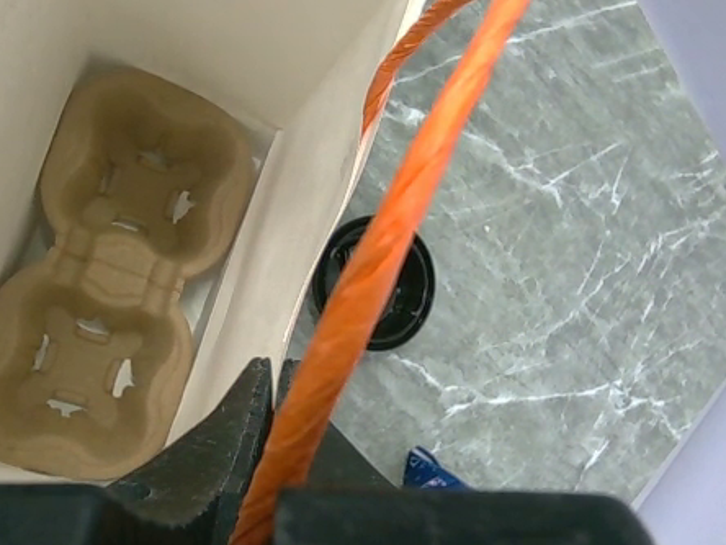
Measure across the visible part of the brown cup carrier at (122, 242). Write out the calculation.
Actual size ≈ 19.6 cm
Edges: (40, 470), (178, 88)
Size in the image = √((178 − 40)² + (470 − 88)²) = 406 px
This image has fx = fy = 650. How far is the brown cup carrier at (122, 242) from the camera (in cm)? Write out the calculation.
Distance from the camera = focal length × actual size ÷ size in the image = 650 × 19.6 ÷ 406 = 31.4 cm
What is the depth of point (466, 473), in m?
0.47
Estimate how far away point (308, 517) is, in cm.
3.3
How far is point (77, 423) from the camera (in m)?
0.30
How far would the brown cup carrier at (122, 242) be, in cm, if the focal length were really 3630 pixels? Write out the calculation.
Distance from the camera = focal length × actual size ÷ size in the image = 3630 × 19.6 ÷ 406 = 175.2 cm
